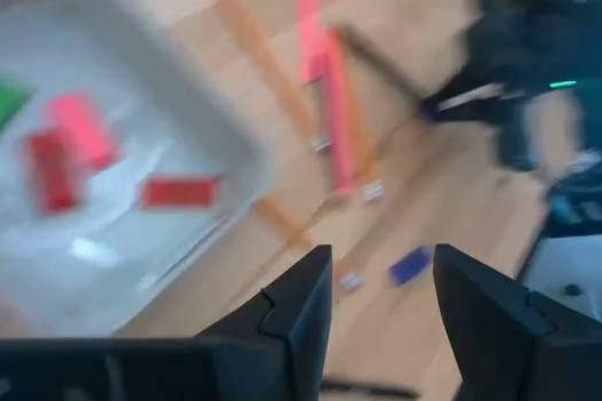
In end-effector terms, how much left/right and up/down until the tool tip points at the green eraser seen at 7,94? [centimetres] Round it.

22 left, 4 up

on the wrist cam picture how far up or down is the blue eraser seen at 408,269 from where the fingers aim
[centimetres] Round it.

13 down

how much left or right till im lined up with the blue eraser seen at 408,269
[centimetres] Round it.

5 right

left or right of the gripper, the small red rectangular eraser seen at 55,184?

left

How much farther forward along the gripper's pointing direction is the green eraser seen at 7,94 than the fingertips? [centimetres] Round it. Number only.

13

